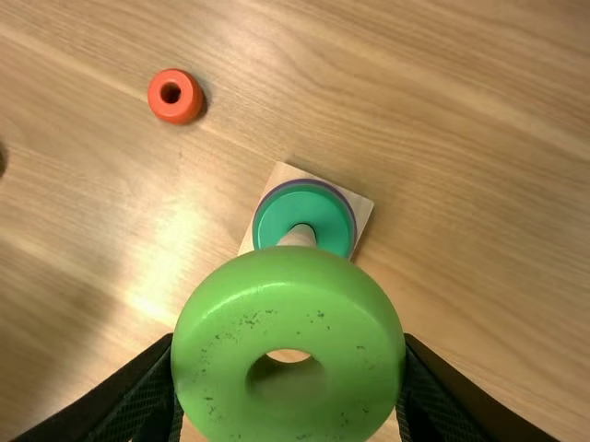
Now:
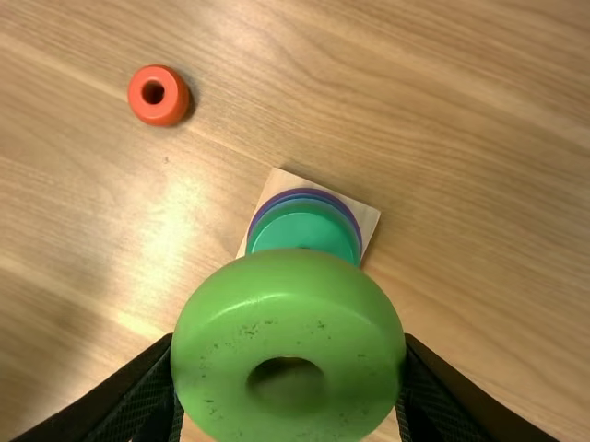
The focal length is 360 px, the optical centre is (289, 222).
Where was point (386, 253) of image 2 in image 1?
[379, 242]
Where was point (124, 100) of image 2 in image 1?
[144, 100]
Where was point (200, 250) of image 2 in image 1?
[209, 238]
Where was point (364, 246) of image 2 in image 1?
[358, 234]
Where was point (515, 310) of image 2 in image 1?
[499, 297]
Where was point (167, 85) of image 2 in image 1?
[183, 86]
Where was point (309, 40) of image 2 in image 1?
[311, 49]
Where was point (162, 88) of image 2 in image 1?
[179, 90]
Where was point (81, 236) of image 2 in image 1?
[100, 223]
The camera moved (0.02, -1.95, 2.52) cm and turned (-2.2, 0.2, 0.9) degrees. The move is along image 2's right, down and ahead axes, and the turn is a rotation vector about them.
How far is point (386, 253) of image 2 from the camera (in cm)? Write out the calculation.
Same point in image 1: (379, 242)
Lens distortion: small
Without the rotation = (379, 242) rotated by (2.2, -0.2, -0.9) degrees = (378, 227)
Shift in y = 227 - 253 = -26 px
Pixels from centre = 227 - 222 = 5 px
Depth = (focal length * move down - pixels from centre * move ahead) / shift = (360 * (-1.95) - 5 * 2.52) / (-26) = (-702 - 12.6) / (-26) = -714.6 / (-26) = 27.5 cm
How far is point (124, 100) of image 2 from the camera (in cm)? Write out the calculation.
Same point in image 1: (144, 100)
Lens distortion: small
Without the rotation = (144, 100) rotated by (2.2, -0.2, -0.9) degrees = (138, 87)
Shift in x = 138 - 124 = 14 px
Pixels from centre = 138 - 289 = -151 px
Depth = (focal length * move right - pixels from centre * move ahead) / shift = (360 * 0.02 - (-151) * 2.52) / 14 = (7.2 - (-380.52)) / 14 = 387.72 / 14 = 27.7 cm
